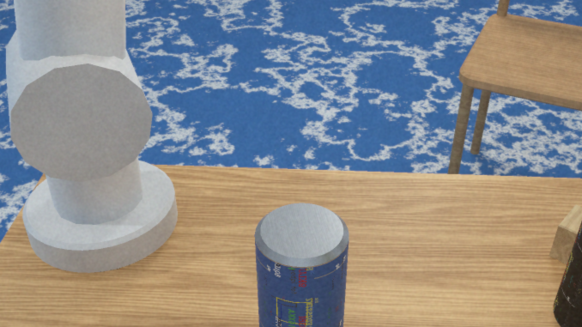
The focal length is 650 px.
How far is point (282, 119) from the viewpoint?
7.236 feet

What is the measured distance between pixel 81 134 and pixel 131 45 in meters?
2.252

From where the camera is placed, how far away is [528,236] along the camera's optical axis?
2.052 feet

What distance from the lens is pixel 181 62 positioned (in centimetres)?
255.2

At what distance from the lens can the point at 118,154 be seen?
0.540 m

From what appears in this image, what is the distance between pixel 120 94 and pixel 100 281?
0.177m

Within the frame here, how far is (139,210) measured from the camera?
0.606 m

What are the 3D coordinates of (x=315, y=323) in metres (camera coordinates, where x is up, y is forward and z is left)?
(-0.114, 0.462, -0.017)

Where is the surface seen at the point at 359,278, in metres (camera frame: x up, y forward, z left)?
(-0.103, 0.582, -0.061)

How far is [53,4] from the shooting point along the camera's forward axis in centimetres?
47.6

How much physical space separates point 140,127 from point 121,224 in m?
0.107

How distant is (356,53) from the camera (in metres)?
2.616

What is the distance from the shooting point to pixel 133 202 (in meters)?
0.605

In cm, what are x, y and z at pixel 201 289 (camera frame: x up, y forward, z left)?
(-11.1, 57.2, 7.9)

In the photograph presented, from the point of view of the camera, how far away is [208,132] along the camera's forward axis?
84.30 inches
